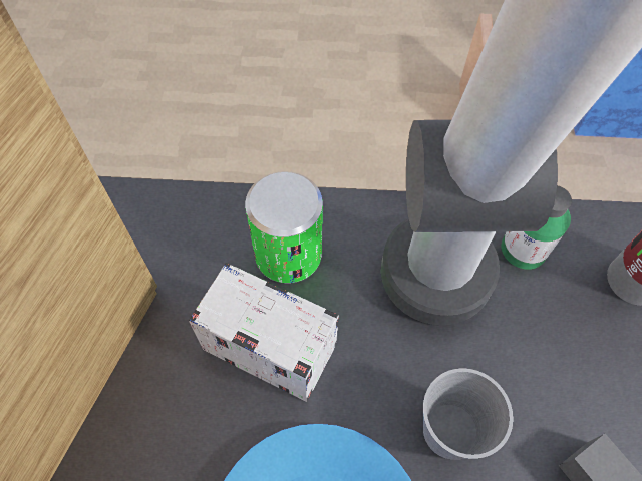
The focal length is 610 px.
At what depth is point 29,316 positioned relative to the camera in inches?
17.47

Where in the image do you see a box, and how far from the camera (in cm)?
[265, 331], 54.3 cm

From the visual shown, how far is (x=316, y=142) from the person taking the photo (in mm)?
1907

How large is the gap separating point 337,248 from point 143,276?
8.28 inches

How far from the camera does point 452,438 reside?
0.57 m

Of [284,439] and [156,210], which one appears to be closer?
[284,439]

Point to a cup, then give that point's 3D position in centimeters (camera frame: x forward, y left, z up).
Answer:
(465, 415), at (58.5, -14.0, -16.9)

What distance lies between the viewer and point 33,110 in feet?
1.24

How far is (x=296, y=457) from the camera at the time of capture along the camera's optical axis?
1.833 ft

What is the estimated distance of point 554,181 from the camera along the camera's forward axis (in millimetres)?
456

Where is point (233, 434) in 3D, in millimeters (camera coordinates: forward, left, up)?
(579, 84, -185)

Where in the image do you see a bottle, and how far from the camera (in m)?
[541, 242], 0.614 m

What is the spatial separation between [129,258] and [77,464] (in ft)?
0.65

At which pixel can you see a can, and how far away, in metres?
[285, 225], 0.564 metres

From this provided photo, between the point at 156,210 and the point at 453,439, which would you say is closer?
the point at 453,439

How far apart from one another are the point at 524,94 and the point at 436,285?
0.31m

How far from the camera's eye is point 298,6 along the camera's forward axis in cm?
221.0

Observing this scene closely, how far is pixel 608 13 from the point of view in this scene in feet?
0.84

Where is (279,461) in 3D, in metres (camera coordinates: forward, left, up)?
(0.556, 0.038, -0.203)

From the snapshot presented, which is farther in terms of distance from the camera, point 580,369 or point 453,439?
point 580,369

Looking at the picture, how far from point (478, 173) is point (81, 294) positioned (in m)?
0.33
